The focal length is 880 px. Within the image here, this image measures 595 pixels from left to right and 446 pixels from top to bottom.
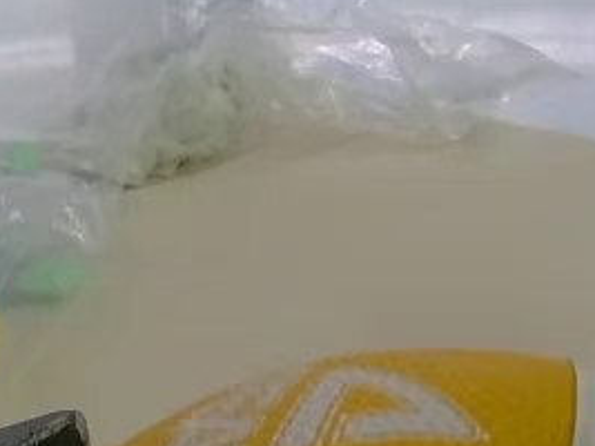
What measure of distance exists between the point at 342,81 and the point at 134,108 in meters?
0.160

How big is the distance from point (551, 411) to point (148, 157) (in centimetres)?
50.8

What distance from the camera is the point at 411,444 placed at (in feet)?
0.312

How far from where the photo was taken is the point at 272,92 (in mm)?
673

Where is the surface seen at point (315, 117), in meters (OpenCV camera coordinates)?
(0.014, -0.077, 0.673)

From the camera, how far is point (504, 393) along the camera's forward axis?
4.28 inches

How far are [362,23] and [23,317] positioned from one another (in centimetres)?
40.4

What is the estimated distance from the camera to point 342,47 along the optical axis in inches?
27.42

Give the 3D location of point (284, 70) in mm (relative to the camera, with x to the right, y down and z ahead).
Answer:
(-10, -113, 685)

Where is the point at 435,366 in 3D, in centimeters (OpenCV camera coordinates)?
(1.8, 1.9, 11.3)

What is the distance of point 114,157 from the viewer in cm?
57.5

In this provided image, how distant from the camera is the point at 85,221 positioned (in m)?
0.486

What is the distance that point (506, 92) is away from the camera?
0.701 m

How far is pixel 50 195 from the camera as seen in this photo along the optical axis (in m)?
0.492

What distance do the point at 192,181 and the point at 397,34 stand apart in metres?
0.222

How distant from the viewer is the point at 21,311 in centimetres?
42.4
